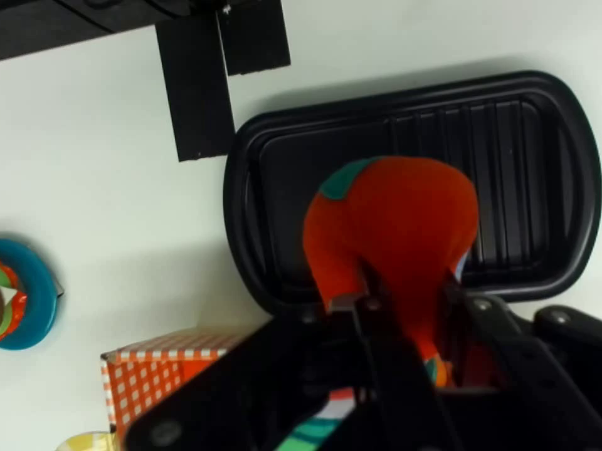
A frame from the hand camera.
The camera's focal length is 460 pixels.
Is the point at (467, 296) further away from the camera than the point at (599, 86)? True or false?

false

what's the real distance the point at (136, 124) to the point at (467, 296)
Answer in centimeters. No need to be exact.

32 centimetres

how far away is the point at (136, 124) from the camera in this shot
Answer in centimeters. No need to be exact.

37 centimetres

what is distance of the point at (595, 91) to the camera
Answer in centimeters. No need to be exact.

32 centimetres

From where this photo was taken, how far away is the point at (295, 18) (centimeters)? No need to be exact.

34 centimetres

